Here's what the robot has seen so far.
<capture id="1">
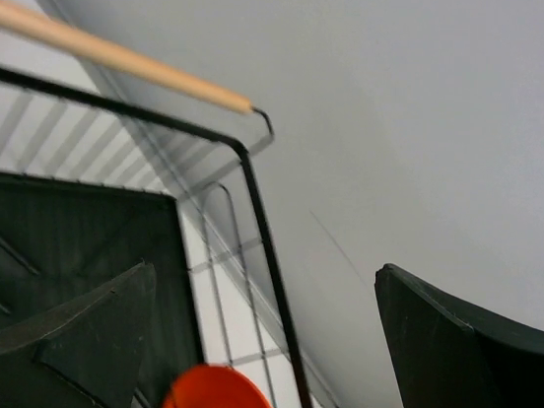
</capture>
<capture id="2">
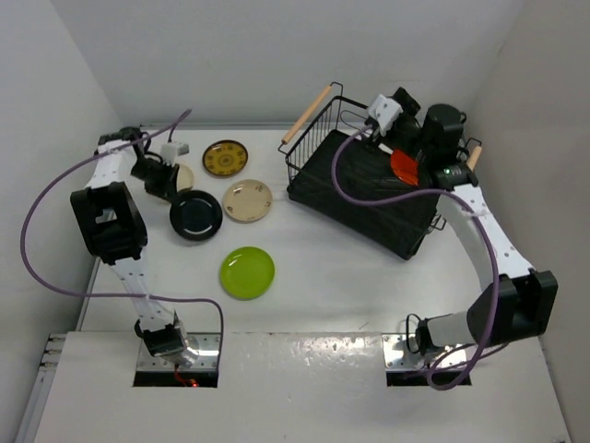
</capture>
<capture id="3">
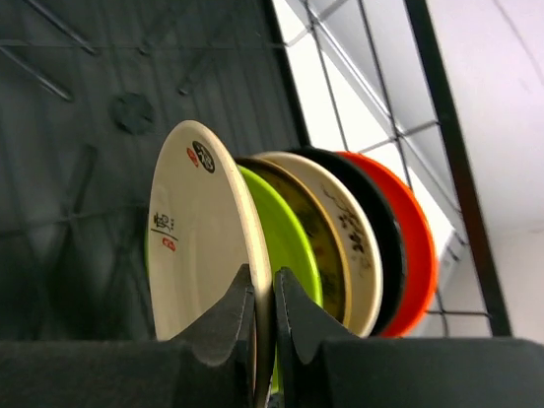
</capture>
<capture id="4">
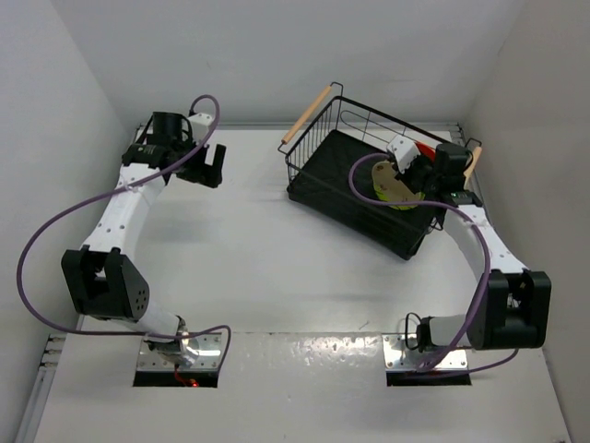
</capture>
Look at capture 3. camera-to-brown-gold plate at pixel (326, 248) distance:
22.1cm.
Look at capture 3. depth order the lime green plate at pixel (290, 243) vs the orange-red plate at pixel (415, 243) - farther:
The orange-red plate.
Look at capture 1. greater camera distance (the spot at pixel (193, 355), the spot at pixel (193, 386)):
The spot at pixel (193, 355).
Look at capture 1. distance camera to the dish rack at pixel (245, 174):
43.7cm.
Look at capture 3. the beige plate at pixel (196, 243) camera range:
22.1cm.
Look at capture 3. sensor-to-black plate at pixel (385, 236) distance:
23.4cm.
